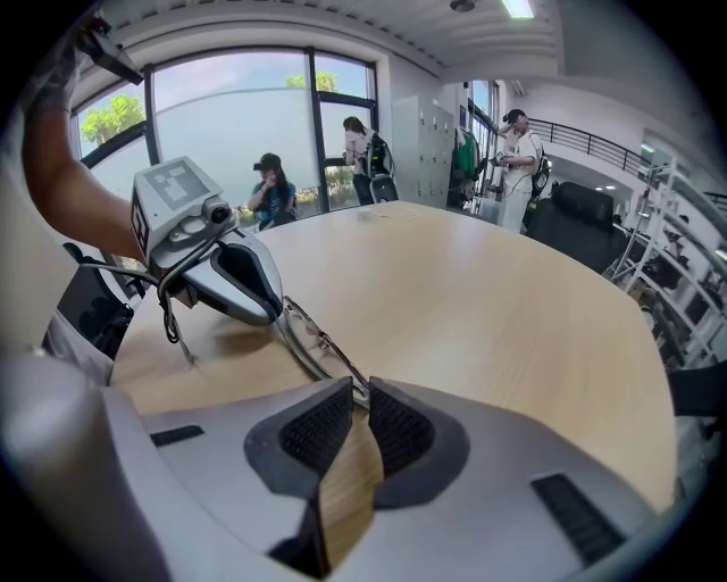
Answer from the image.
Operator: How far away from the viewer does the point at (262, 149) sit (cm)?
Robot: approx. 137.3 cm
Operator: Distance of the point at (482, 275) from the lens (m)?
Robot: approx. 0.257 m
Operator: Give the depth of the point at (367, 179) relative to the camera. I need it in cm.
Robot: approx. 154.4 cm
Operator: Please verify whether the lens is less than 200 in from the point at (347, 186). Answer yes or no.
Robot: yes
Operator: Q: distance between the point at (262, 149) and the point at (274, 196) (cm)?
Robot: approx. 72.4 cm
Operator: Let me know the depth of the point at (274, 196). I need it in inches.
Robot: approx. 52.5 in
